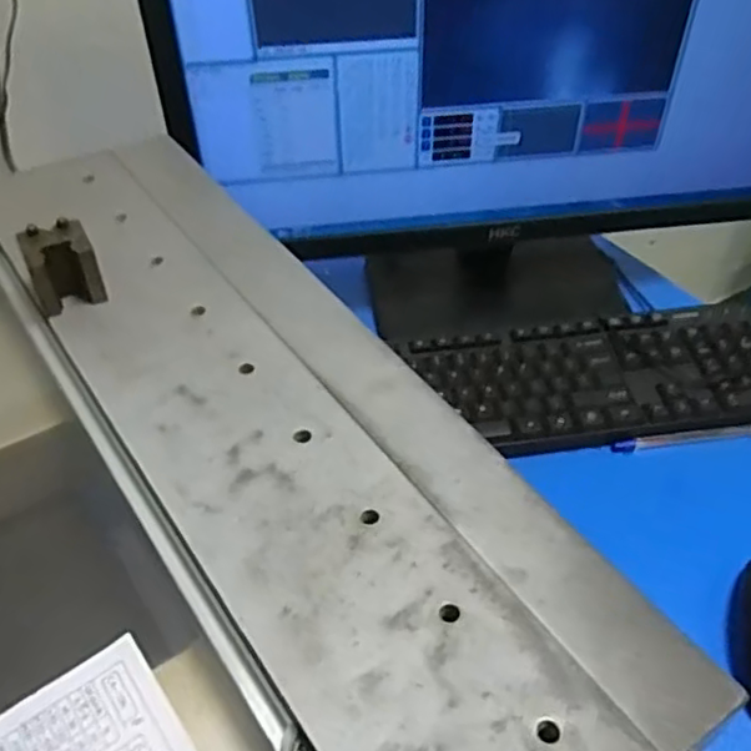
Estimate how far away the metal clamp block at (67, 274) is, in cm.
39.0
